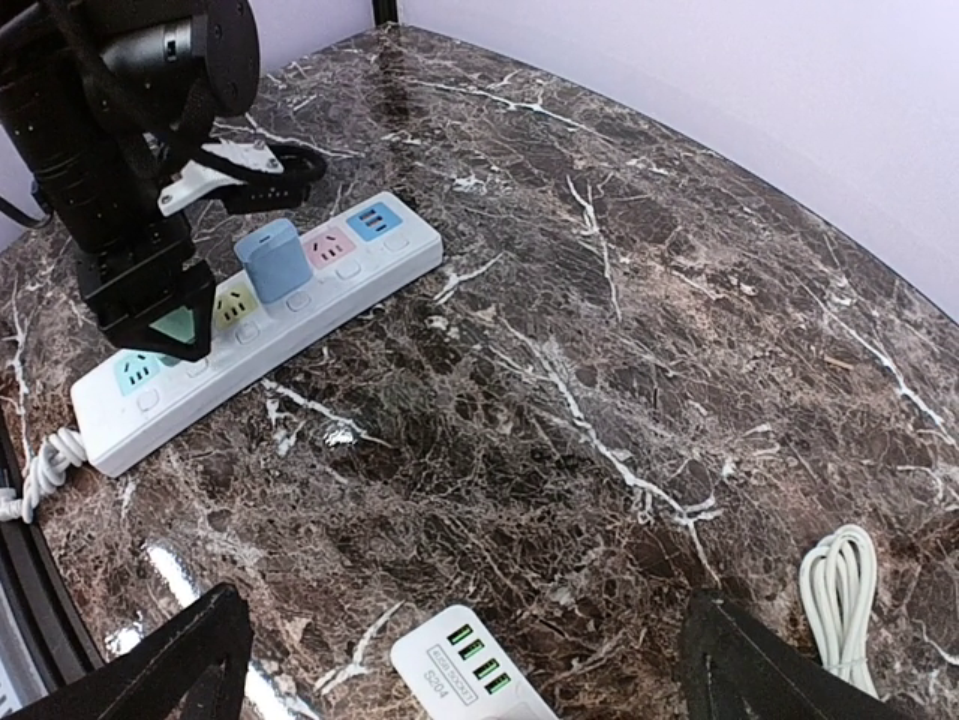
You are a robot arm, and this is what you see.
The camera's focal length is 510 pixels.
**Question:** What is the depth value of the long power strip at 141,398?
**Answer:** 301 mm

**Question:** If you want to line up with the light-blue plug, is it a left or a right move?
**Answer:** left

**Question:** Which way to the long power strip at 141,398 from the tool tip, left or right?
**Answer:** left

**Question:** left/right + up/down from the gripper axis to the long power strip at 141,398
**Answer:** left: 221 mm, then down: 65 mm

